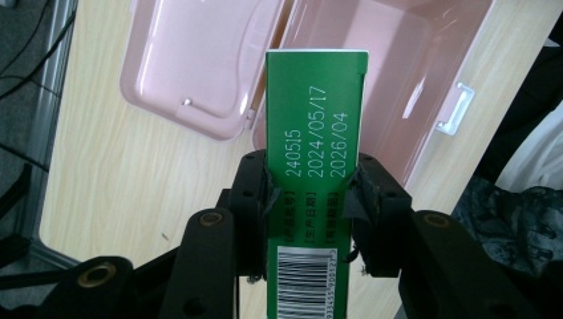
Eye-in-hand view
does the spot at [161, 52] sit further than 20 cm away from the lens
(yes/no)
yes
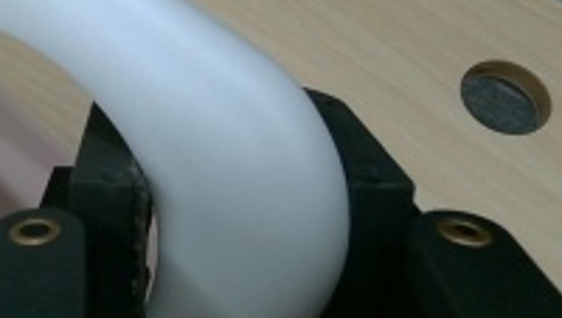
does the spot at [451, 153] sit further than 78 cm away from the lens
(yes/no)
no
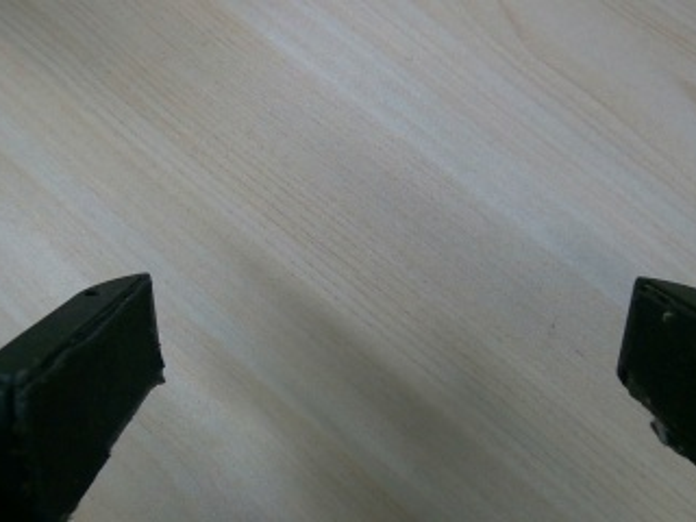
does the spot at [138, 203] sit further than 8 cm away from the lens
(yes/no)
yes
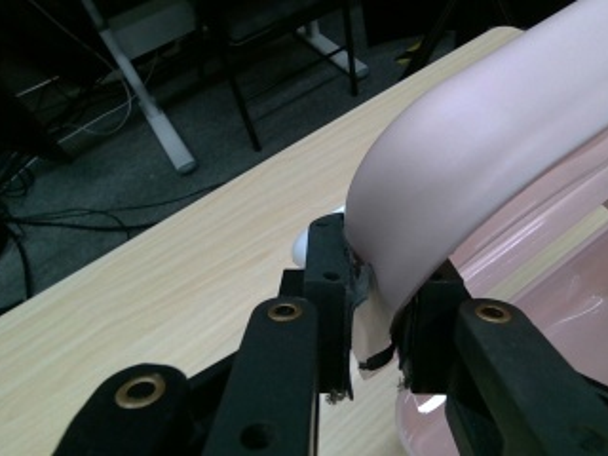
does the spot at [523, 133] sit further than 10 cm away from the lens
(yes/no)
no
